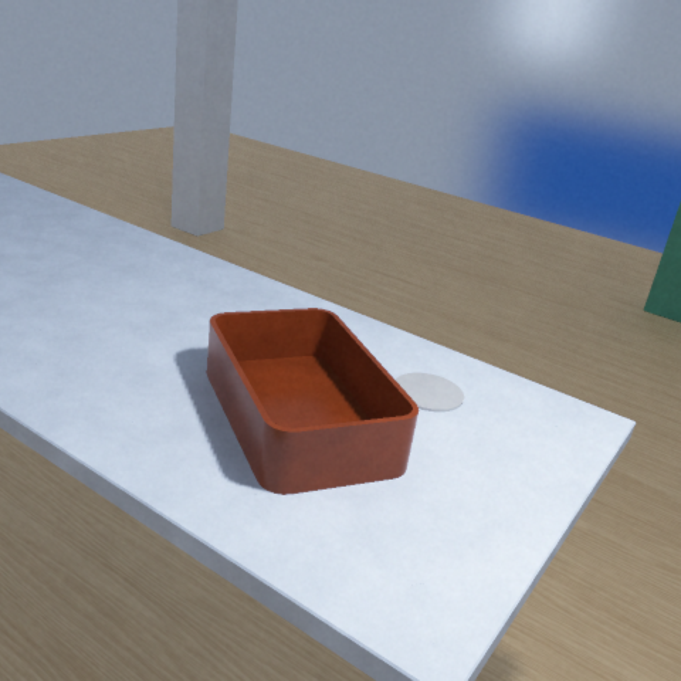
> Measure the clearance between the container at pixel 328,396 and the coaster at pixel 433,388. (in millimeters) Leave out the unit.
59
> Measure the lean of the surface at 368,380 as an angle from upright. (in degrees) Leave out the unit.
0
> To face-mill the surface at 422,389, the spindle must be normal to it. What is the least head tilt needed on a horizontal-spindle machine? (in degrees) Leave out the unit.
90
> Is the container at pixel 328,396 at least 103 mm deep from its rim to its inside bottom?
No
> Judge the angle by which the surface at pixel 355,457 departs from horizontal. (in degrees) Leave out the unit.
90
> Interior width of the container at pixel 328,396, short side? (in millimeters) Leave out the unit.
167
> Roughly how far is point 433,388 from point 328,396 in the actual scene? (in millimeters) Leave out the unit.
160
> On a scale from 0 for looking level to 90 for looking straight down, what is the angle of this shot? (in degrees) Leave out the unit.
26
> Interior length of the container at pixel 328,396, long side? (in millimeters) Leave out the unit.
277
